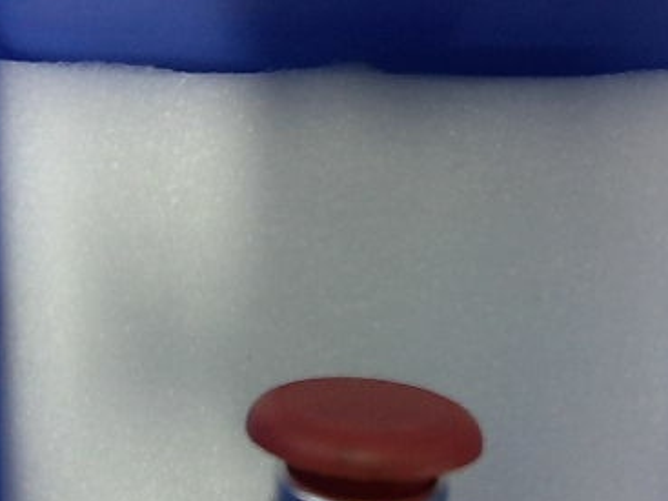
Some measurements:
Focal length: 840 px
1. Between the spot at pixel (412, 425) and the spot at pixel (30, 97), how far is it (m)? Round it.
0.13 metres
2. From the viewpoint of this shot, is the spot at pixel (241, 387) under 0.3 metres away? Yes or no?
yes
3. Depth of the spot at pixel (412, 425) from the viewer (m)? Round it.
0.13 metres
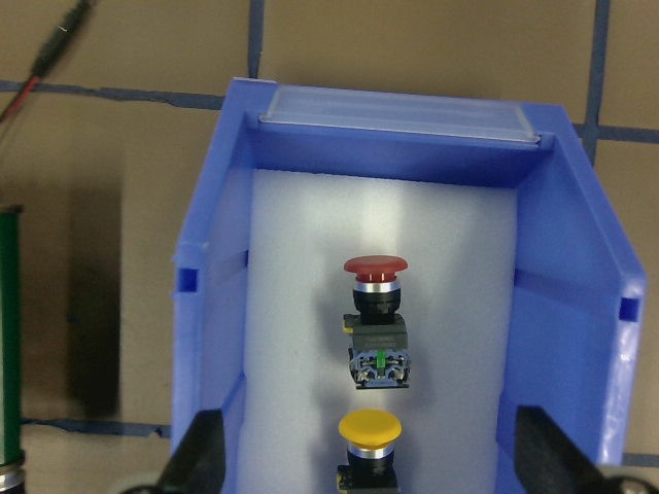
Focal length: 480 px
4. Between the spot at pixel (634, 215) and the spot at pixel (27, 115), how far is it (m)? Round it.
0.43 metres
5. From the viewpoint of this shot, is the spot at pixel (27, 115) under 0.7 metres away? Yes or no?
yes
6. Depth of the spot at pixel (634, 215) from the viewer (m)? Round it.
0.34 metres
